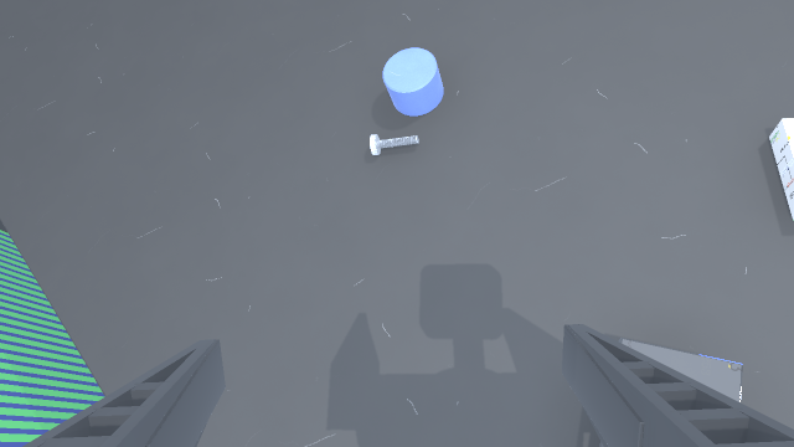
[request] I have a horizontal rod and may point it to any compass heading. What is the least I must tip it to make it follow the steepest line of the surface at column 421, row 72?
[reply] about 0°
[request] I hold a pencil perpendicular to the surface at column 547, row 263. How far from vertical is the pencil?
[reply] about 0°
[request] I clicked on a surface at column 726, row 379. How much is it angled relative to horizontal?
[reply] about 0°
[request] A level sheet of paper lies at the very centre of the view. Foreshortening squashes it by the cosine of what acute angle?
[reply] about 28°
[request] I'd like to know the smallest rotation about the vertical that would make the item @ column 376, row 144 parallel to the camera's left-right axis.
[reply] about 1°
